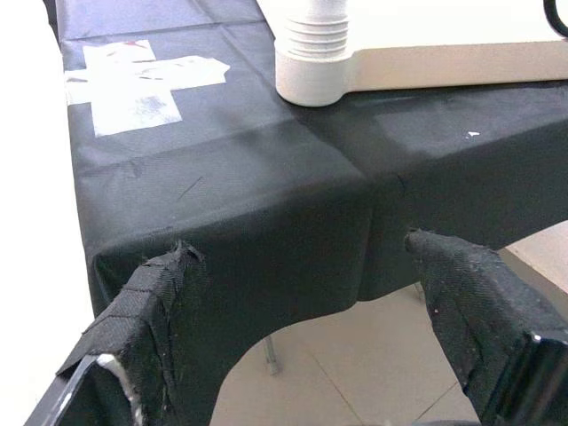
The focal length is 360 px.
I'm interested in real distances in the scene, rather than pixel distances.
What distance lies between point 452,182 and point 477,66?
11.6 centimetres

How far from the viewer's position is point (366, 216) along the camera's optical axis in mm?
242

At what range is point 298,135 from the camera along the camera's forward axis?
25.3 centimetres

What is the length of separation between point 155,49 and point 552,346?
355mm

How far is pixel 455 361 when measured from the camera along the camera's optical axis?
8.0 cm

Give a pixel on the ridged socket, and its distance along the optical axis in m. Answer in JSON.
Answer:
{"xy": [312, 49], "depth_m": 0.245}

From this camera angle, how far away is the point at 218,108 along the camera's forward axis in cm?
26.9

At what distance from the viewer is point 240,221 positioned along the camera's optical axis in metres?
0.206

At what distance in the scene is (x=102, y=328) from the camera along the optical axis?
2.54 inches

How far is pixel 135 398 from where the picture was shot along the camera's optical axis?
0.064 m

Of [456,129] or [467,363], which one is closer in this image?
[467,363]

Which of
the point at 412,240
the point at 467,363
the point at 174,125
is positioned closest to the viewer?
the point at 467,363

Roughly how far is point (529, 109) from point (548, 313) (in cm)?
29.8

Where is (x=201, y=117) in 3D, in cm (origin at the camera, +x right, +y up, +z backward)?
(-6.1, 6.8, -26.1)

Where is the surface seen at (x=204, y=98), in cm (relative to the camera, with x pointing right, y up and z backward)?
(-6.3, 8.7, -27.7)

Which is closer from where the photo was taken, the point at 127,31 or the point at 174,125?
the point at 174,125

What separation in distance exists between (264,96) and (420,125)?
122mm

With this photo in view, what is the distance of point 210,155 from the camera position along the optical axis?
0.233 meters
